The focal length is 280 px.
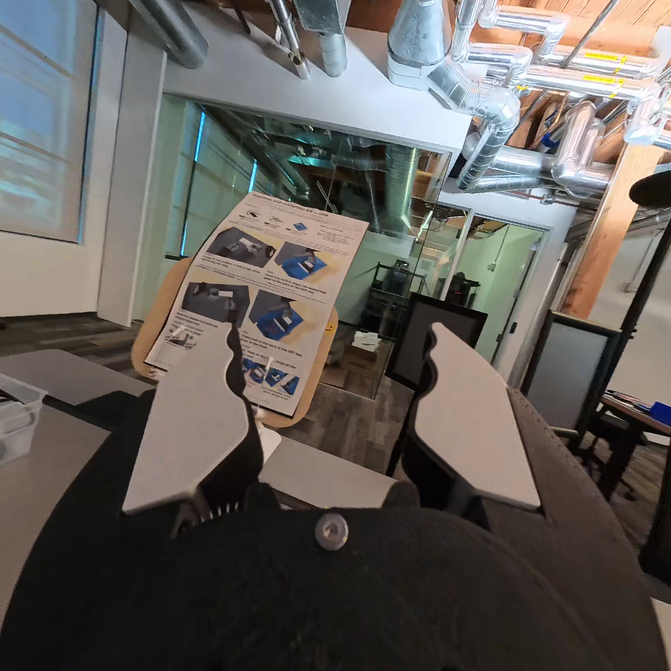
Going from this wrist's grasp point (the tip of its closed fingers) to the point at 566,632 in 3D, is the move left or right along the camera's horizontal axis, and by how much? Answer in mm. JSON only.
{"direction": "right", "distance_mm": 34}

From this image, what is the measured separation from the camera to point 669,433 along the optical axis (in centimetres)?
149.4

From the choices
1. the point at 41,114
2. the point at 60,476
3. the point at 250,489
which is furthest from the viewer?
the point at 41,114

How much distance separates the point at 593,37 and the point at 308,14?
2138mm

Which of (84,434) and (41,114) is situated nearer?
(84,434)

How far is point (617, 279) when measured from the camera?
3.941 meters

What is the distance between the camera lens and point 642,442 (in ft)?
6.800

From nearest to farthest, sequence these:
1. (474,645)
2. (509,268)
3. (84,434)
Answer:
1. (474,645)
2. (84,434)
3. (509,268)

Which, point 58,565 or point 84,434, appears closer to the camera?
point 58,565

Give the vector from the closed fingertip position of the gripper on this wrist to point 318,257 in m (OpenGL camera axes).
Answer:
(-0.032, 0.143, -0.393)

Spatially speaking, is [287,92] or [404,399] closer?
[287,92]

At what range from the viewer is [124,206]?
2885 millimetres

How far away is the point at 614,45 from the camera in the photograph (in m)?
2.131

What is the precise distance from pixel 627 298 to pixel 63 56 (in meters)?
6.767

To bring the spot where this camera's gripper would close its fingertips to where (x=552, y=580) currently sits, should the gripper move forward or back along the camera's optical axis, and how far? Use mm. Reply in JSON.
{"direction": "back", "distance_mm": 98}

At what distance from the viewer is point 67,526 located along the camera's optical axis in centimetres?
5.5

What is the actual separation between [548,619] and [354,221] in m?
0.636

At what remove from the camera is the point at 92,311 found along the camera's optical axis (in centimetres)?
317.3

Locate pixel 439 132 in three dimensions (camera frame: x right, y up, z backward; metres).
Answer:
(0.881, 1.722, -2.393)

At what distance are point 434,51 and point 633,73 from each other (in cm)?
142.7

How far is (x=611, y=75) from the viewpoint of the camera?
6.655 ft

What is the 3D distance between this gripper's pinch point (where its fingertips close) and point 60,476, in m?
0.516

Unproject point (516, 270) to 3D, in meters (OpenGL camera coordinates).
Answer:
(2.476, 0.886, -3.847)

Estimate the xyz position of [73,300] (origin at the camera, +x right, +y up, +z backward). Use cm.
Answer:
(-265.7, 36.0, -285.6)

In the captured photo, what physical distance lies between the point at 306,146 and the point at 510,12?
2.717 metres

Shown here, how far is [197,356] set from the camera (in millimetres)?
100

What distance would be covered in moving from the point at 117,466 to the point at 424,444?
0.238 ft
